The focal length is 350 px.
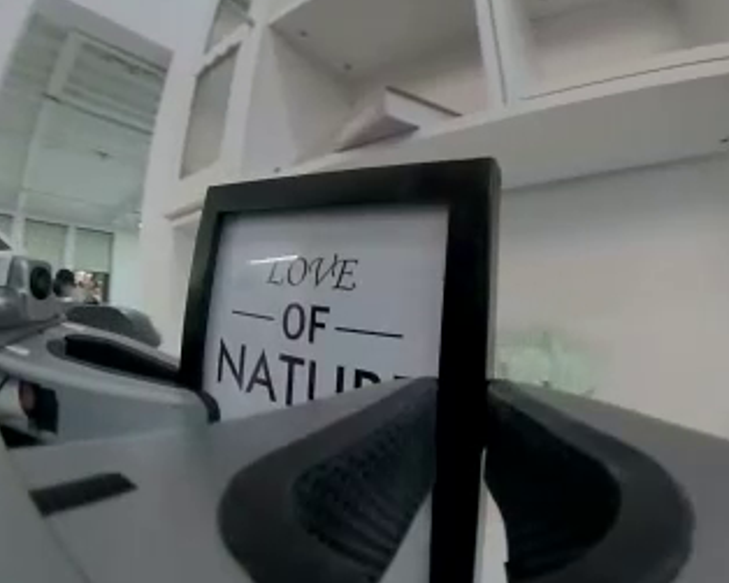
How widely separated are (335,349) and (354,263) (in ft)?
0.114

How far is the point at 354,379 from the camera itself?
0.461ft

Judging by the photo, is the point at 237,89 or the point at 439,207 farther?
the point at 237,89

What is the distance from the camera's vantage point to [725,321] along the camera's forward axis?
0.335m

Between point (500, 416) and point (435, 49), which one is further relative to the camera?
point (435, 49)

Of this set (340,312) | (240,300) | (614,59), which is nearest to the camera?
(340,312)

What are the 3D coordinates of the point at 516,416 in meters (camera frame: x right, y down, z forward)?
(0.041, 0.038, 0.094)

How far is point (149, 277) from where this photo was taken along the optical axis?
1.234m

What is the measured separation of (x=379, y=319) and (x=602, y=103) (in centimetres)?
29.4

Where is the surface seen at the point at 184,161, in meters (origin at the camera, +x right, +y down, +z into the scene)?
(-0.377, -0.244, 0.684)

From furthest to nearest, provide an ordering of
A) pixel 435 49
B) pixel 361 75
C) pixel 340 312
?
1. pixel 361 75
2. pixel 435 49
3. pixel 340 312

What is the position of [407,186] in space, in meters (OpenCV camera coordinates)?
(0.015, -0.039, 0.126)

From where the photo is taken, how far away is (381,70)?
0.640m

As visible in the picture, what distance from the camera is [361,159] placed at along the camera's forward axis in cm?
39.9

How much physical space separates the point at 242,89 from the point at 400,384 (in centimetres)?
62.0

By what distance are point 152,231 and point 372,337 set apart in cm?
137.9

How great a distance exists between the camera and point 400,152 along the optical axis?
371 mm

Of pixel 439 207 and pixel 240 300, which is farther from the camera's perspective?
pixel 240 300

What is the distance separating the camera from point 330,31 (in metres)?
0.529

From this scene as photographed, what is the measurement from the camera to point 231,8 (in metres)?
0.689

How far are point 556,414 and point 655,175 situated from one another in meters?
0.523

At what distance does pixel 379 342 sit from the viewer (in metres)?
0.136
